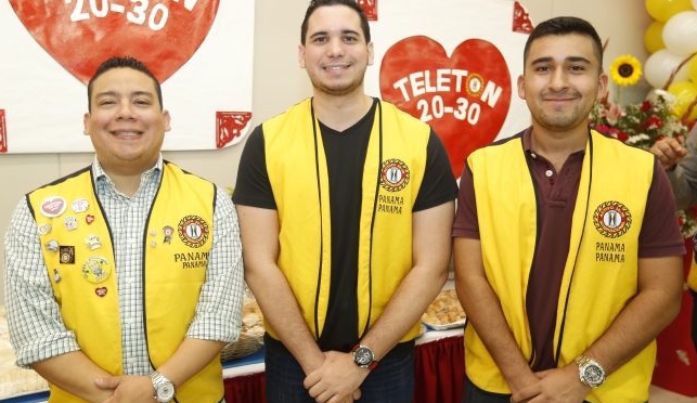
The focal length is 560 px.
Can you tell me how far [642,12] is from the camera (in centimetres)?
391

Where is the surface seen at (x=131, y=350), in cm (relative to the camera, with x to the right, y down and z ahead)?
(-56, 38, 145)

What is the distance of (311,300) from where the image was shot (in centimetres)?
163

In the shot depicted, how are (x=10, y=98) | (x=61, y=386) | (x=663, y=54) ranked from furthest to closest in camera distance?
(x=663, y=54) > (x=10, y=98) > (x=61, y=386)

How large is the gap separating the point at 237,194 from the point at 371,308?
52 cm

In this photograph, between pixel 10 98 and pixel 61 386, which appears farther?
pixel 10 98

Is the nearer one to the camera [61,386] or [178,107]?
[61,386]

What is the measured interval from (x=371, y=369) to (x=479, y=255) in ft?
1.49

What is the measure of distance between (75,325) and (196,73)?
4.97ft

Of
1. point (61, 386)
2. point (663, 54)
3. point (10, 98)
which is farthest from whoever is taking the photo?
point (663, 54)

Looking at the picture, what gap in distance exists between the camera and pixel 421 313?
1.67 metres

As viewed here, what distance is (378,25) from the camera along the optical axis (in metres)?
3.02

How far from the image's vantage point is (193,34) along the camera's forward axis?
259 cm

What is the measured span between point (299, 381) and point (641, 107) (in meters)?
2.31

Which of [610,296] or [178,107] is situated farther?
[178,107]

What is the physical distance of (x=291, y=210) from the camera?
1.62 metres

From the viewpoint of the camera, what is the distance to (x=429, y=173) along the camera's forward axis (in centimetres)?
168

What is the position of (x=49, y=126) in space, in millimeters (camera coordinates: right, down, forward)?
(-1290, -325, 2382)

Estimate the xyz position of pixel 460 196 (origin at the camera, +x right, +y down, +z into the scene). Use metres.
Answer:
(0.33, -0.01, 1.67)

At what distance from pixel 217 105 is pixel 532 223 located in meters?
1.70

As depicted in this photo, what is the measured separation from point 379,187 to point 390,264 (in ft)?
0.76

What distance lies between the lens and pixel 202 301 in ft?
4.97

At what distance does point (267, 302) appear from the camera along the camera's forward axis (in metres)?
1.61
